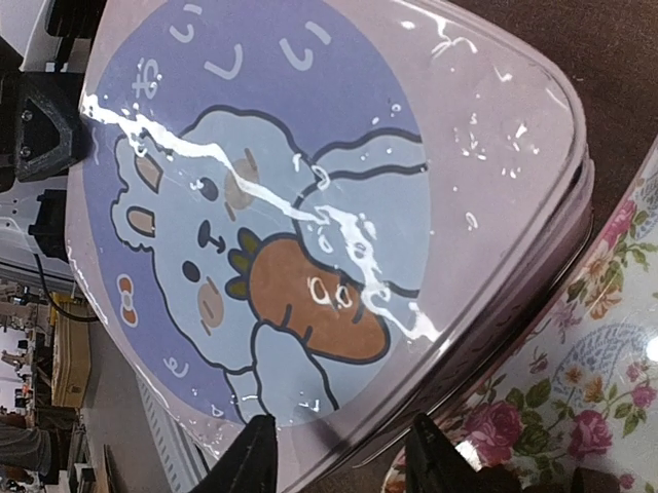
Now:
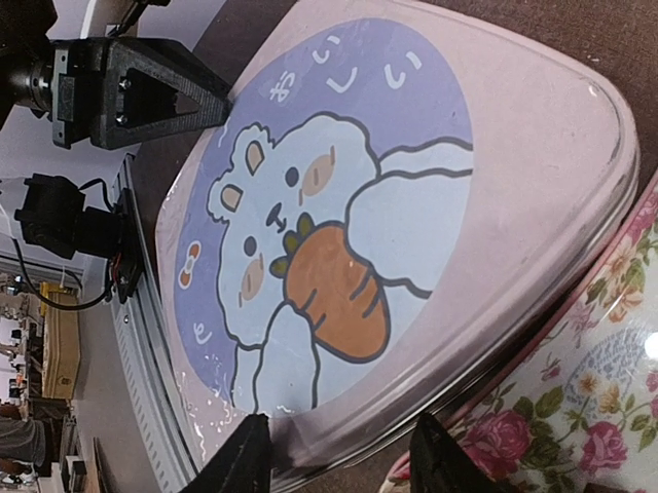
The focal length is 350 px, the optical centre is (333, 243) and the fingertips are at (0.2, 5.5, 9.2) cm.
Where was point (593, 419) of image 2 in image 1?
[579, 408]
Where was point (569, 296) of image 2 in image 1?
[552, 295]
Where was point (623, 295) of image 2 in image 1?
[603, 294]
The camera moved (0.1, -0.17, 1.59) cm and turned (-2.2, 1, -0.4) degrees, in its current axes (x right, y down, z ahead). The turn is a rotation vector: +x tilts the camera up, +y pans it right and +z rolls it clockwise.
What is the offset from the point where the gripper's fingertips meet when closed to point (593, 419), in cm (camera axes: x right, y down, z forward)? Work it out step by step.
Same point in image 1: (579, 408)
Lens distortion: too large to triangulate
Depth by eye: about 8.4 cm
Right of the camera: about 8.7 cm
Down from the camera: about 5.9 cm
Offset = (right, down, depth) - fingertips = (8.7, 5.9, 8.4) - (0.2, 5.5, 9.2) = (8.5, 0.4, -0.8) cm
Between the fingers? no
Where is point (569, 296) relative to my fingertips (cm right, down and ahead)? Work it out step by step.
Same point in image 1: (552, 295)
Lens distortion: too large to triangulate
Depth by eye: about 9.2 cm
Right of the camera: about 7.4 cm
Down from the camera: about 1.7 cm
Offset = (right, down, depth) - fingertips = (7.4, 1.7, 9.2) - (0.2, 5.5, 9.2) = (7.2, -3.8, 0.0) cm
Between the fingers? no
